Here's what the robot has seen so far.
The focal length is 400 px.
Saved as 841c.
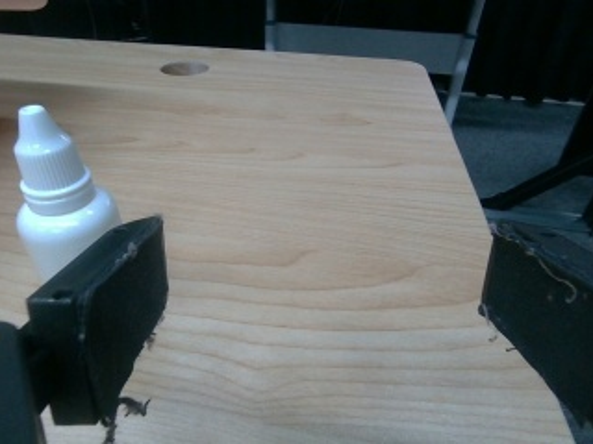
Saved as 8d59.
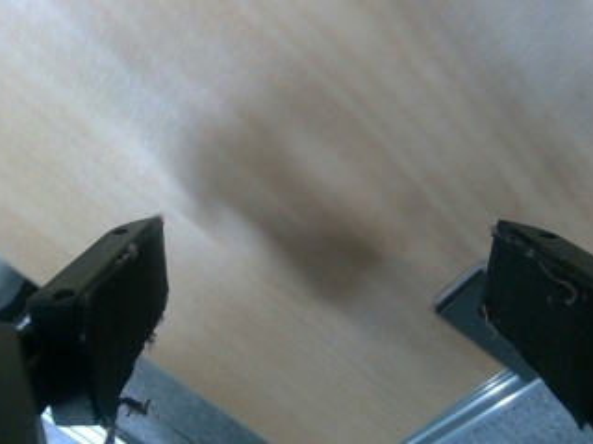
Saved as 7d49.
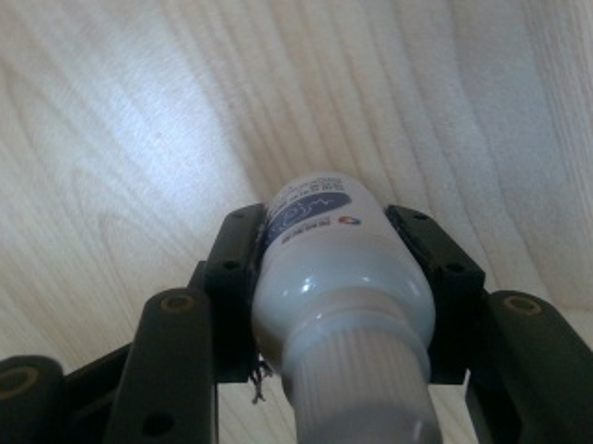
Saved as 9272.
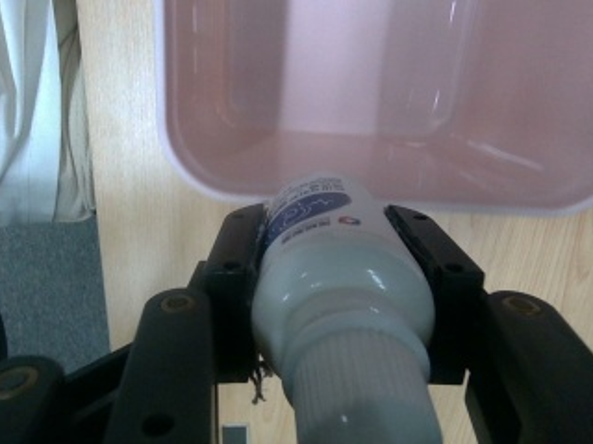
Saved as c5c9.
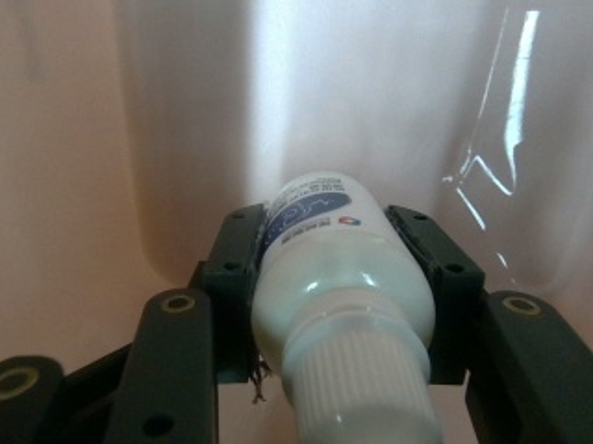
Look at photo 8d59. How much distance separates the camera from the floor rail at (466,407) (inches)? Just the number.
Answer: 5.8
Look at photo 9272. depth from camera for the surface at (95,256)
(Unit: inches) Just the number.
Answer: 35.4
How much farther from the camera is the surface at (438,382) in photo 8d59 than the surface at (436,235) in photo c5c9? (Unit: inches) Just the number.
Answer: 2.3
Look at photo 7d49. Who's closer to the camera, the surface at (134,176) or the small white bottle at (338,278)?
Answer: small white bottle at (338,278)
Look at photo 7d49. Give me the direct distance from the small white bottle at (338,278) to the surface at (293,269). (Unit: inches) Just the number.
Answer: 0.3
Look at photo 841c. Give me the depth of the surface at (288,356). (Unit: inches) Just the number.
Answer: 5.9
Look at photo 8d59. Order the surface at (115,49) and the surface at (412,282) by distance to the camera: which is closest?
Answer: surface at (115,49)
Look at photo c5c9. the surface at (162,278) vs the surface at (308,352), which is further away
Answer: surface at (162,278)
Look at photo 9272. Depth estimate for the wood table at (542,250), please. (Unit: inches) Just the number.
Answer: 11.6
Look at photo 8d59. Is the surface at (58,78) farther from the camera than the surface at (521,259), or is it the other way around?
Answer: surface at (58,78)
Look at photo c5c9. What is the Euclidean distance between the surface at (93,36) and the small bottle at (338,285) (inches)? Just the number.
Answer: 3.7
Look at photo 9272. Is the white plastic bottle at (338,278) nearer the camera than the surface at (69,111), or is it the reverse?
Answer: white plastic bottle at (338,278)
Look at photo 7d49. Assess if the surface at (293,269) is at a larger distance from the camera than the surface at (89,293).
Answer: No
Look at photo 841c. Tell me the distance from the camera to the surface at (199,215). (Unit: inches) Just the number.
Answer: 8.4
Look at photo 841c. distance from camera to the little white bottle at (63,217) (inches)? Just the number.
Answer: 4.8
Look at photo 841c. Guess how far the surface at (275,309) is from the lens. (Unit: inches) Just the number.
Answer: 6.5
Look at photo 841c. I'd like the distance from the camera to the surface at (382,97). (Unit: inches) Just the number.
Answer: 14.6
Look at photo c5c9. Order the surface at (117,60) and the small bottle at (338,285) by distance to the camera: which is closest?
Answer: small bottle at (338,285)
